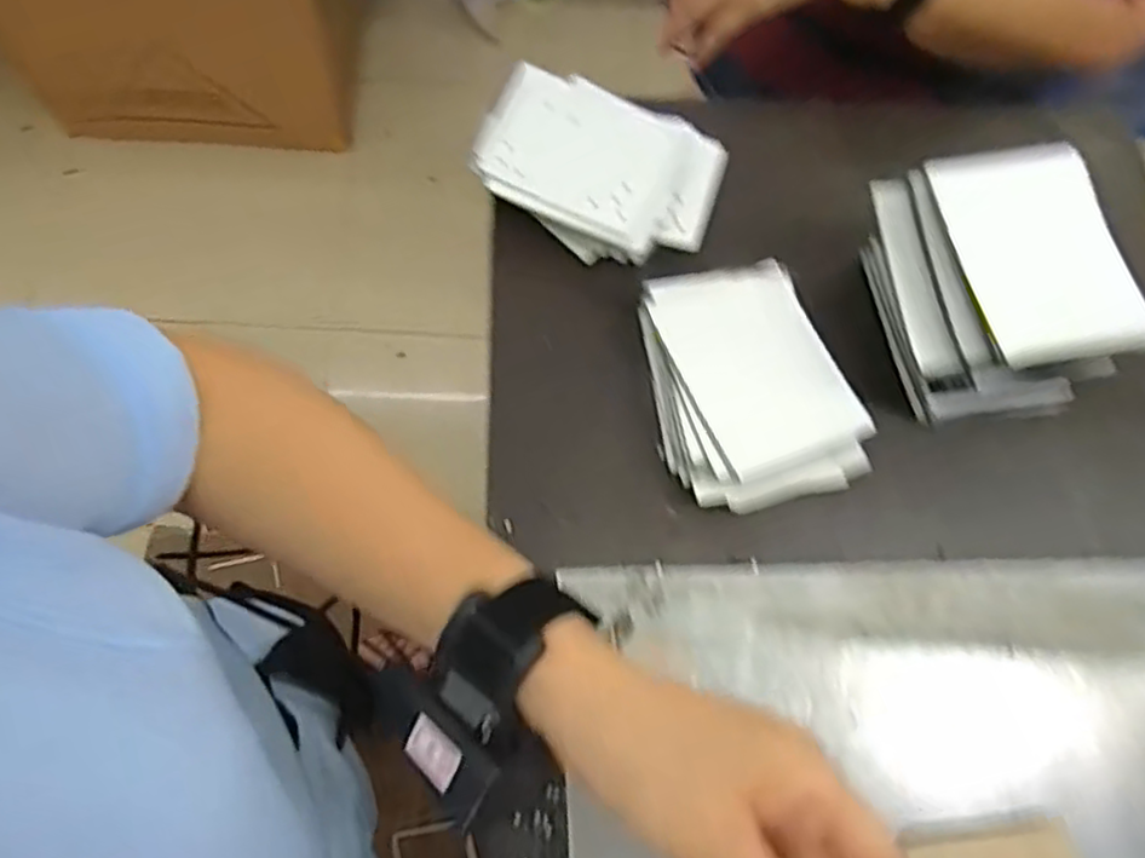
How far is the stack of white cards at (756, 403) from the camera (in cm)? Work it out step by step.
Opposite edges: (735, 269), (779, 505)
Actual span ≈ 13.5 cm
Apparent span = sqrt((779 - 735)^2 + (505 - 269)^2) = 240 px
Focal length ≈ 840 px
Distance from the camera = focal length * actual span / apparent span = 840 * 13.5 / 240 = 47.2 cm
